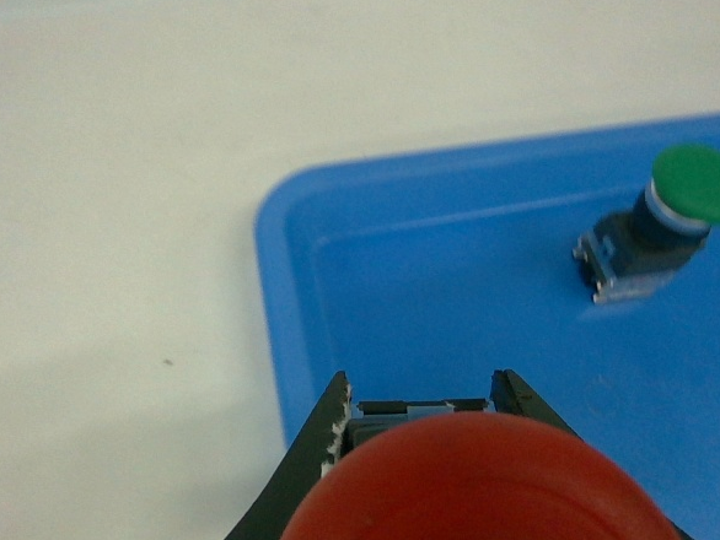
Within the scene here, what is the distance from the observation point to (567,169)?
256 mm

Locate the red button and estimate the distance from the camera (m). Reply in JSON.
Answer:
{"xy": [481, 493], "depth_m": 0.059}

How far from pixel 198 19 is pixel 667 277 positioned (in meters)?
0.330

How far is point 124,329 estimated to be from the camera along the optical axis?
0.224m

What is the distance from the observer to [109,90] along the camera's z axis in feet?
0.999

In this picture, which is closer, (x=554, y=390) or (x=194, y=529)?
(x=194, y=529)

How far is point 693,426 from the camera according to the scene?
208 millimetres

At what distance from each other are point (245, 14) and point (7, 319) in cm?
24.8

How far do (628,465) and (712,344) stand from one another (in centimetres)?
7.9

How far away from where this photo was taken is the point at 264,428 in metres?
0.204

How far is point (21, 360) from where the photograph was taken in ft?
0.705

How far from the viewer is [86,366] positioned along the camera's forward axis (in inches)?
8.45

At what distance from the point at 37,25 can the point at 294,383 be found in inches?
12.20

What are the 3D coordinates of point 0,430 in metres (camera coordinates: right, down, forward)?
(-0.140, 0.063, 0.200)

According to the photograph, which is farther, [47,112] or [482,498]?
[47,112]

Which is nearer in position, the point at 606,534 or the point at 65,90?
the point at 606,534

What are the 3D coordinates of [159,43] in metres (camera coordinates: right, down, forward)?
(-0.130, -0.147, 0.330)

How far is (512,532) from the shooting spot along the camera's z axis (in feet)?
0.196
